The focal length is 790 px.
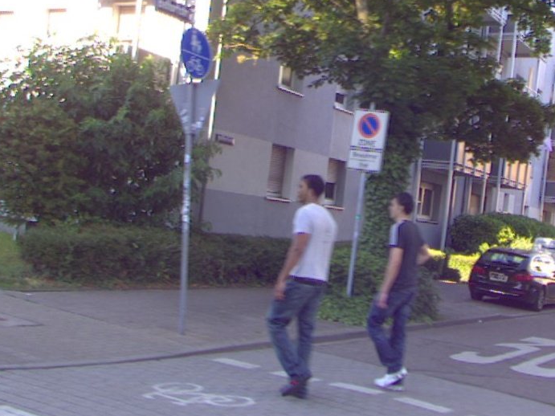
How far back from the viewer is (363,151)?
12.4m

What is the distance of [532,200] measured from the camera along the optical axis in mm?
38484

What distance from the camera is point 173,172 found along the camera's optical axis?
50.2 feet

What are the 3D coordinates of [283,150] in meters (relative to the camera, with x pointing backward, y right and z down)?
(-21.35, 0.19, -1.48)

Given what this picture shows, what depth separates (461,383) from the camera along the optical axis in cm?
872

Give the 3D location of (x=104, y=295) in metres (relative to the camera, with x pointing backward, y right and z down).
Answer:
(-11.70, -2.49, 1.23)

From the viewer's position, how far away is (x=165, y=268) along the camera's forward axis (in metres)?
13.7

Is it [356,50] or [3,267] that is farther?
[3,267]

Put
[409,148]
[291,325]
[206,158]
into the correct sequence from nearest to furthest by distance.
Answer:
[291,325]
[409,148]
[206,158]

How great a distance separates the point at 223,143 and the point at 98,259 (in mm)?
7006

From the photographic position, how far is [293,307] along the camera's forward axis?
264 inches

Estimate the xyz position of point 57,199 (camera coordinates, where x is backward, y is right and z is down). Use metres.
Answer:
(-13.24, -3.55, -0.12)

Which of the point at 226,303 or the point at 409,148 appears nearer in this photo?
the point at 226,303

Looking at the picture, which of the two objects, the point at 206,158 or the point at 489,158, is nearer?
the point at 206,158

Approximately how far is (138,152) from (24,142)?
87.4 inches

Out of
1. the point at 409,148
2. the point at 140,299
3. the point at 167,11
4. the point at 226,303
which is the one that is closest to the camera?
the point at 167,11

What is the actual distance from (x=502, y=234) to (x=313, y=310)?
866 inches

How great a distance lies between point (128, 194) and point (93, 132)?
6.69 ft

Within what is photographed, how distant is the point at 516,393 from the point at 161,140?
8.32 metres

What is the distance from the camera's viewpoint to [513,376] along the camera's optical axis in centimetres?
935

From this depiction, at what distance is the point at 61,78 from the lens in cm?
1362

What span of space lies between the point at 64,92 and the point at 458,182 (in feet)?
66.0

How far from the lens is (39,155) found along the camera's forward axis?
41.6 ft
